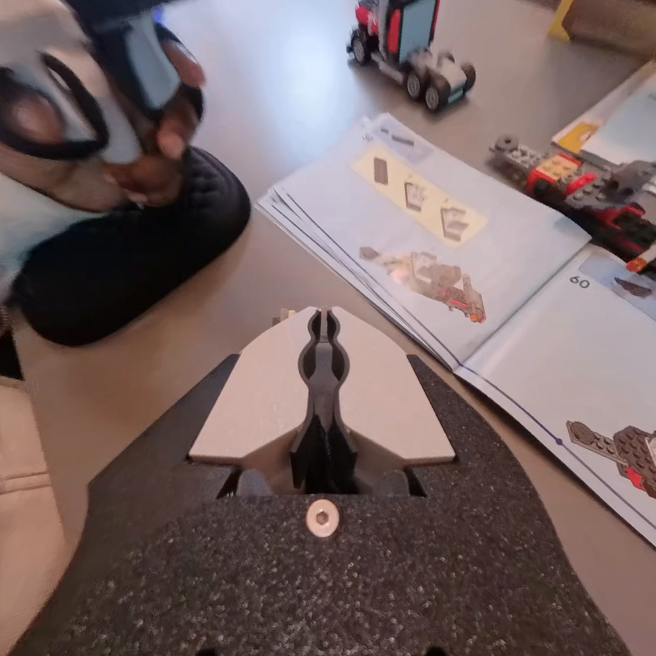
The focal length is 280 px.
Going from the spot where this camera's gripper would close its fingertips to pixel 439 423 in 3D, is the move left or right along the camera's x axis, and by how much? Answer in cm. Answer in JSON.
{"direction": "right", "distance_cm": 3.1}

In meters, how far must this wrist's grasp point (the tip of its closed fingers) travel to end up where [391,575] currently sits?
0.112

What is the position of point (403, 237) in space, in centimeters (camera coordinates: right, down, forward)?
(5.4, -6.4, 19.6)

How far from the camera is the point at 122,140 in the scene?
150 millimetres

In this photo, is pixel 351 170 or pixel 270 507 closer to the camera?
pixel 270 507

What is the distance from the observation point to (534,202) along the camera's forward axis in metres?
0.187

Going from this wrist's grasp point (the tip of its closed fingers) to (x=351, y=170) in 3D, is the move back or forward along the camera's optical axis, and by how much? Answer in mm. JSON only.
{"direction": "forward", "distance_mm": 81}

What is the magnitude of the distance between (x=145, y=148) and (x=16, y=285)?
0.486 feet

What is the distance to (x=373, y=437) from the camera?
0.069m

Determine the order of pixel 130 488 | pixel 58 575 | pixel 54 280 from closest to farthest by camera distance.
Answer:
pixel 130 488
pixel 58 575
pixel 54 280

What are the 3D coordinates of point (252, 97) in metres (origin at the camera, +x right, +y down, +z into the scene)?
(-0.076, -0.233, 0.278)

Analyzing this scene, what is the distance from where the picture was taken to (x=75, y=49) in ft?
0.421

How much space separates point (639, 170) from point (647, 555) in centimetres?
19.0

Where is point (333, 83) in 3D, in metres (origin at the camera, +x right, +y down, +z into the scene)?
(0.005, -0.241, 0.271)

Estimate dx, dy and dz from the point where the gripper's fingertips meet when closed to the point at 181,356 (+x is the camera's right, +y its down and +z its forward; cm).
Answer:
(-9.6, 2.7, 4.0)

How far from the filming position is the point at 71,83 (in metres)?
0.119

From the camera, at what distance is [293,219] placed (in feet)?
0.706

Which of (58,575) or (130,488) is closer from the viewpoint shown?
(130,488)

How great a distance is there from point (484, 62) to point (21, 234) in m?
0.405

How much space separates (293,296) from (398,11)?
0.780ft

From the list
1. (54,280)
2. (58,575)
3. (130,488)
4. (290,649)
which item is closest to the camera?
(290,649)

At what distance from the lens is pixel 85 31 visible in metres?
0.122

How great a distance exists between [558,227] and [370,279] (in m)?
0.124

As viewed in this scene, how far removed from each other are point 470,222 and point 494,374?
0.107 meters

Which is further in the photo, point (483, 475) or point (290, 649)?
point (483, 475)

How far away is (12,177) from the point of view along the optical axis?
0.158 metres

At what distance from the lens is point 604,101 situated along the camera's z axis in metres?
0.219
